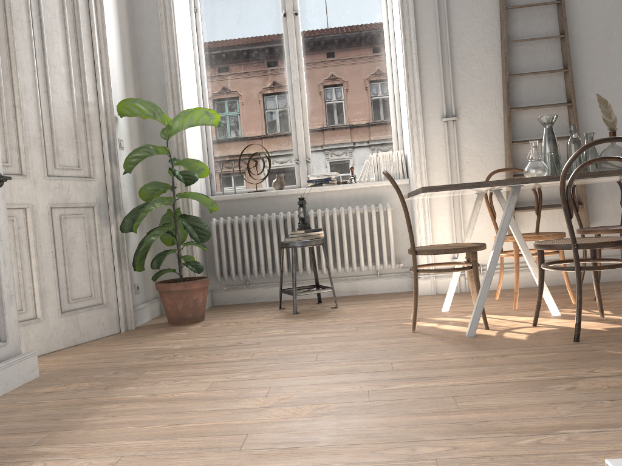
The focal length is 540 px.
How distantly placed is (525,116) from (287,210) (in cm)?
204

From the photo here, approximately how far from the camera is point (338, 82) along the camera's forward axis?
477 cm

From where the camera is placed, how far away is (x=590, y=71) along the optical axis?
411cm

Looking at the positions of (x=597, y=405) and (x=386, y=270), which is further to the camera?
(x=386, y=270)

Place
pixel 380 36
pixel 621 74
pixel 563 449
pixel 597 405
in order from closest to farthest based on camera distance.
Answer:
pixel 563 449 → pixel 597 405 → pixel 621 74 → pixel 380 36

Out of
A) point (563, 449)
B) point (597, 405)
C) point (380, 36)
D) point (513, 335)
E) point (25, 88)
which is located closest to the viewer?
point (563, 449)

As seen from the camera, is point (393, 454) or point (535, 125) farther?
point (535, 125)

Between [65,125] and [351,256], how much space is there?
240 centimetres

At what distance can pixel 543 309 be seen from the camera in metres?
3.31

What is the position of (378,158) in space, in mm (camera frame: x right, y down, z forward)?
(565, -665, 4534)

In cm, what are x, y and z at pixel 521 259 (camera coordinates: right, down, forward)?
(164, 17, 421)

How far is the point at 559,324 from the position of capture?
2856mm

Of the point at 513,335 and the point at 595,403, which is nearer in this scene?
the point at 595,403

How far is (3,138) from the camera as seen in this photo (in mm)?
3095

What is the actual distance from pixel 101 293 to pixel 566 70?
12.2ft

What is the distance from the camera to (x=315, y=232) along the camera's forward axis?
160 inches

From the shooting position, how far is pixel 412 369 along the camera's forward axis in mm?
2271

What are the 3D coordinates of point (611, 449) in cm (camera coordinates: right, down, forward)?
(79, 55, 141)

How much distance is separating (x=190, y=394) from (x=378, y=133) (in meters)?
3.19

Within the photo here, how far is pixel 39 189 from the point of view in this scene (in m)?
3.25

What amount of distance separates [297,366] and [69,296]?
175 cm

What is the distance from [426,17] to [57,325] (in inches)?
136

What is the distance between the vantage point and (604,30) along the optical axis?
409 centimetres
